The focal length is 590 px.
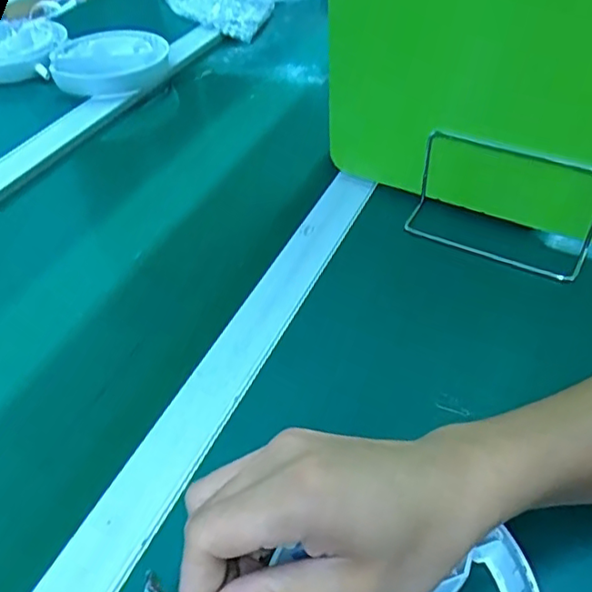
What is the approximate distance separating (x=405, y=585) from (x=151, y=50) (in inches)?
28.93

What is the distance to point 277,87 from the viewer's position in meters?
1.039

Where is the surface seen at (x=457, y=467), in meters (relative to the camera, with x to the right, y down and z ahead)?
(0.071, 0.075, 0.258)

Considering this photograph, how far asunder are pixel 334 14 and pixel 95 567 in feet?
1.408

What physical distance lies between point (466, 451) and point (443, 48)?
28.7cm

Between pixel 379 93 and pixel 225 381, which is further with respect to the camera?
pixel 379 93

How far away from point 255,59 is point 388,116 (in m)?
0.487

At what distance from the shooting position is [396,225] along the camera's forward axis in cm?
52.7

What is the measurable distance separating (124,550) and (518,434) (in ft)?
0.730

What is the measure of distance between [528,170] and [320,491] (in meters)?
0.357

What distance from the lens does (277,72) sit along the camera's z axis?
1023mm

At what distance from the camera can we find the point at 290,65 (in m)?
1.042

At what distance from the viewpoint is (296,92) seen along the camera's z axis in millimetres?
1065

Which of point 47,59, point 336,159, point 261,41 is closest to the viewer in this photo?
point 336,159

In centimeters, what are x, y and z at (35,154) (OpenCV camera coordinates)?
(-37.2, -20.3, 84.8)

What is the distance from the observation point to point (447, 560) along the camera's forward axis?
23.9 centimetres

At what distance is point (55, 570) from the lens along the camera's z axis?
1.074 ft

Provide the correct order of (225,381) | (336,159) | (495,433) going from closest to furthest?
(495,433)
(225,381)
(336,159)

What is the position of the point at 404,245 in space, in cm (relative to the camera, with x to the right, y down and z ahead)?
(9.8, -4.6, 53.5)

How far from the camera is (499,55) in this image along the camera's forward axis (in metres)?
0.382

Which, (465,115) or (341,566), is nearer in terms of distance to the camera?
(341,566)

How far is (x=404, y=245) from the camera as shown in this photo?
0.535m

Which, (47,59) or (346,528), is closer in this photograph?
(346,528)
